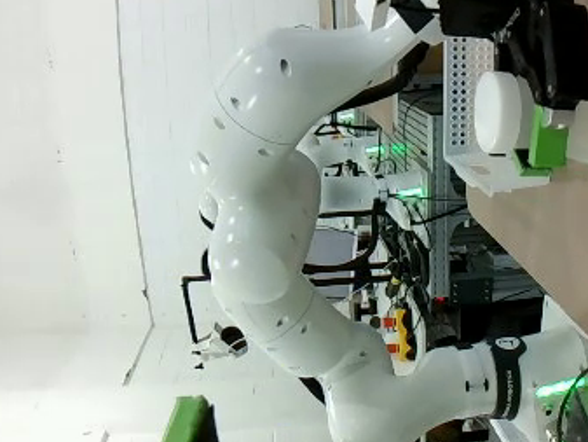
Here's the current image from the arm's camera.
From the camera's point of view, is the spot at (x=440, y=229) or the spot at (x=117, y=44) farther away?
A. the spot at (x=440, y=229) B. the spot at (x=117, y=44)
B
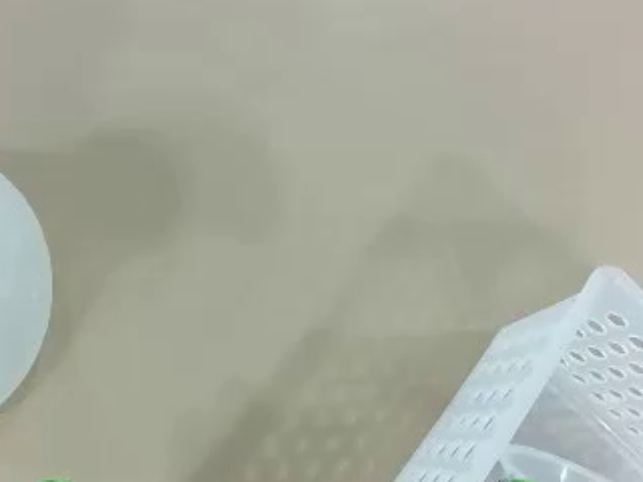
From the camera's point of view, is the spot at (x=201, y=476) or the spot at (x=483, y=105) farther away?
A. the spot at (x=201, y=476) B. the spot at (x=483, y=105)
B
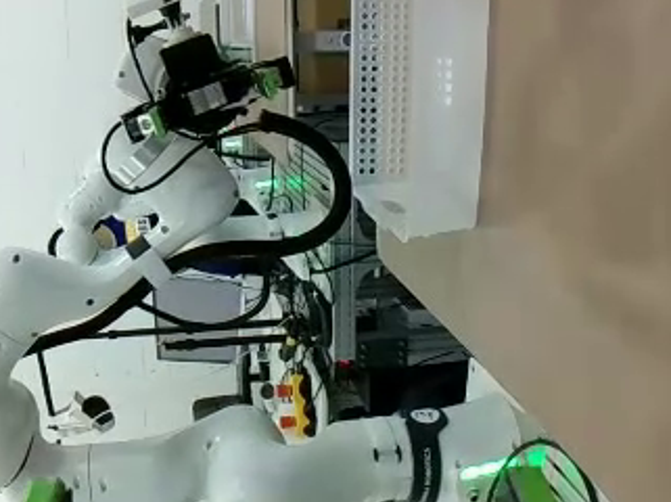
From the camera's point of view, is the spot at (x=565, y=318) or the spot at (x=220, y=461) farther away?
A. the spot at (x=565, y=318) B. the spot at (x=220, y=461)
B
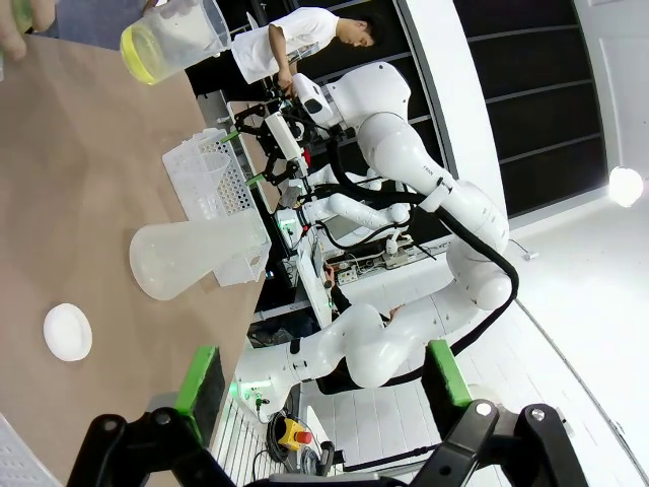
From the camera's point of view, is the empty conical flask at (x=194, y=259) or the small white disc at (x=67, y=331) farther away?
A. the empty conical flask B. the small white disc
A
